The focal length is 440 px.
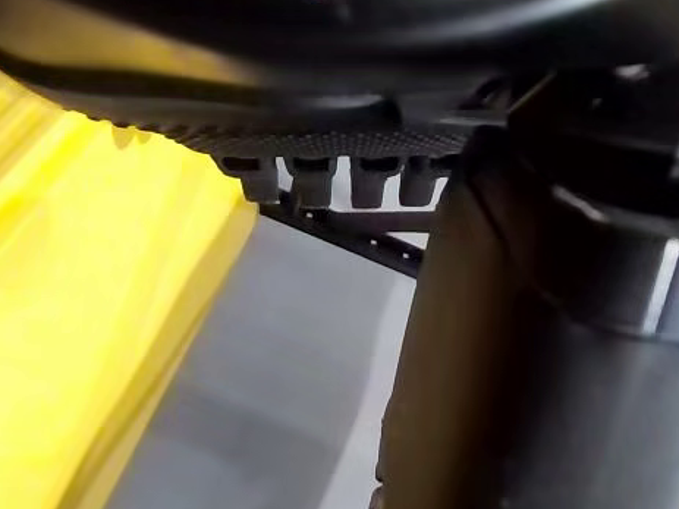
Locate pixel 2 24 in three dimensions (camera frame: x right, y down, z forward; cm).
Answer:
(-3.6, -2.4, 4.5)

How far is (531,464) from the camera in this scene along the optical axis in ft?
0.16

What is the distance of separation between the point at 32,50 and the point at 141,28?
1.5 cm

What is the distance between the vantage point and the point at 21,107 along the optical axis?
16.1 cm

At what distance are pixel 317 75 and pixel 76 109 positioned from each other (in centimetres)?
3.5

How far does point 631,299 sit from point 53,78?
2.63 inches

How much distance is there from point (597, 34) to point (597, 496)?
0.159ft

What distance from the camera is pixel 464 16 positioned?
4.2cm

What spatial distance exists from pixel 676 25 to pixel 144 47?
0.06m

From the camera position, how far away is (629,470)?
0.151 feet

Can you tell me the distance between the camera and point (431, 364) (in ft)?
0.20

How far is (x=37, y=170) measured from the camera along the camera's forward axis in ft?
0.54

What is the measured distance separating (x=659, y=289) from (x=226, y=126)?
0.06 m

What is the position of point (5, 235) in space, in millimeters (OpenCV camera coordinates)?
(-121, -7, 159)

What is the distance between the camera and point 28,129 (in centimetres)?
16.1

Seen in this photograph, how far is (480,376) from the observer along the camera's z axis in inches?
2.02

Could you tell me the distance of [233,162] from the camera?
0.11m

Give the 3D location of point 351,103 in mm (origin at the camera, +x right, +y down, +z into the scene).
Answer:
(1, -19, 53)
